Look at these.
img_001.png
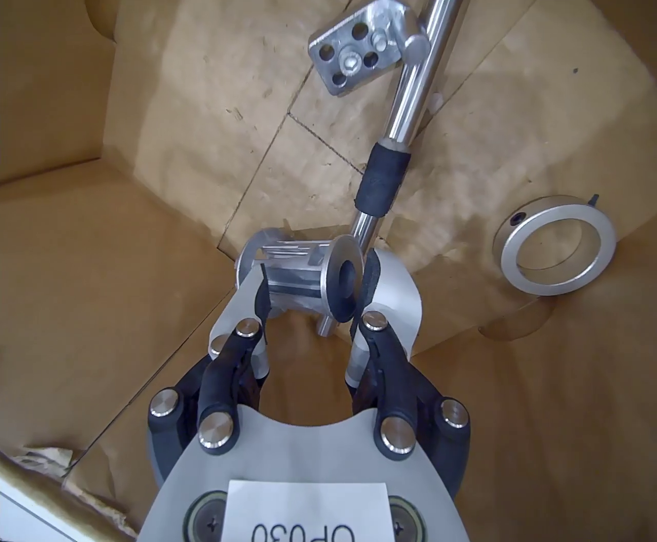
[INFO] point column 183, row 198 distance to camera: 18.4 cm.
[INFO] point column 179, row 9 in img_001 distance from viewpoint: 12.1 cm.
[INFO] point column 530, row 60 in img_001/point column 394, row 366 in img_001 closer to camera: Point column 394, row 366 in img_001.
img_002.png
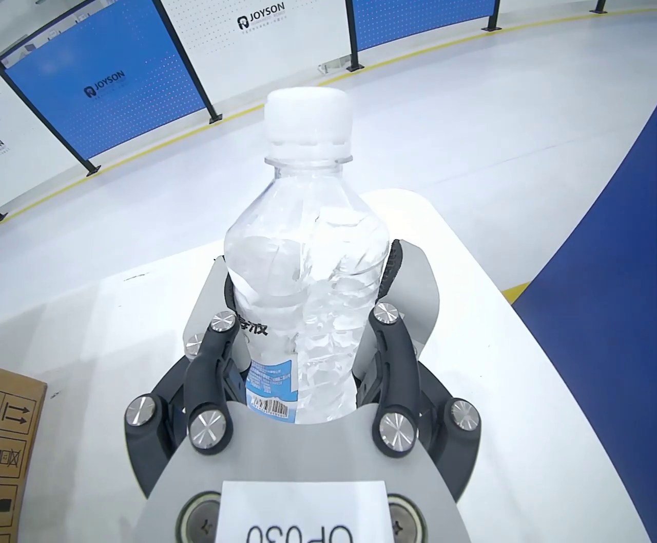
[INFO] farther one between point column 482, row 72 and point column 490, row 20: Point column 490, row 20.
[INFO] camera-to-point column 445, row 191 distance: 114.9 cm.
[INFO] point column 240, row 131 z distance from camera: 205.2 cm.
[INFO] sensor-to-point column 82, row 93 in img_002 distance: 194.8 cm.
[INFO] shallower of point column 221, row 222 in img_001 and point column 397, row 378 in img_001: Point column 397, row 378 in img_001.
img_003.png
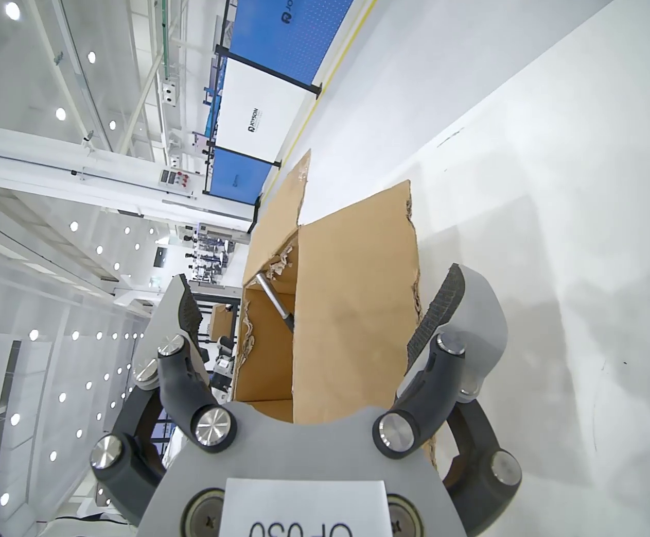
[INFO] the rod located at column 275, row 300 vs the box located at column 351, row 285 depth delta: 21.4 cm.
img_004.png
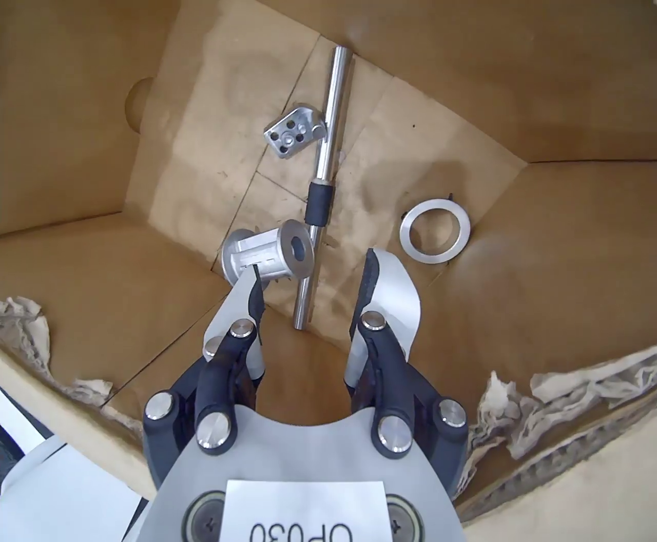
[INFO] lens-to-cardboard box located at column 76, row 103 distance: 15.7 cm.
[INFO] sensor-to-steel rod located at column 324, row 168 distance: 18.8 cm.
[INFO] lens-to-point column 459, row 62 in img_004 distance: 11.5 cm.
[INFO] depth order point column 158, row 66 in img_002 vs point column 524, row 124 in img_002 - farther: Point column 158, row 66 in img_002.
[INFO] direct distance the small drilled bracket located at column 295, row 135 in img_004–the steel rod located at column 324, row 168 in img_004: 3.2 cm.
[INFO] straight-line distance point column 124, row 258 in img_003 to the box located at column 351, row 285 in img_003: 704.8 cm.
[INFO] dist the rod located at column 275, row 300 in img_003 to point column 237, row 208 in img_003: 462.4 cm.
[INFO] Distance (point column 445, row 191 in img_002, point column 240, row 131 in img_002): 171.9 cm.
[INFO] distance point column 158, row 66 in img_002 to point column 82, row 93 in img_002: 70.1 cm.
